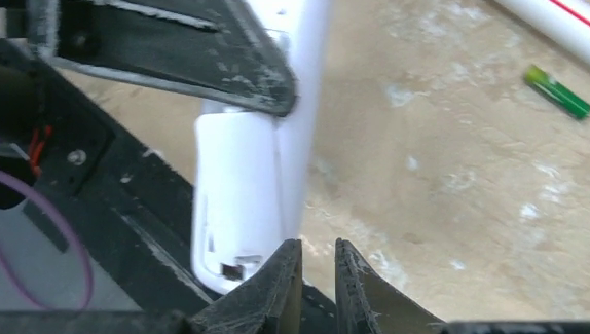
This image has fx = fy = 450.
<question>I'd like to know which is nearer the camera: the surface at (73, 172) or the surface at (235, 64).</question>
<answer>The surface at (235, 64).</answer>
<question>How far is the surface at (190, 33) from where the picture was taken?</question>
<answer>Estimated at 15.0 cm.</answer>
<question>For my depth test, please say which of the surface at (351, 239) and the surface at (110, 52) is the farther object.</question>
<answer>It's the surface at (351, 239).</answer>
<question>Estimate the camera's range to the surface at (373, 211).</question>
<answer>The depth is 29.8 cm.</answer>
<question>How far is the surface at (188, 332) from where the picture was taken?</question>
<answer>That's 3.9 cm.</answer>
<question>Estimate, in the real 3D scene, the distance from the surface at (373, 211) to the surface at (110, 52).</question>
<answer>My estimate is 19.4 cm.</answer>
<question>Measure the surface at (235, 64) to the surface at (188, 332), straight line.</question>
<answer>~12.1 cm</answer>
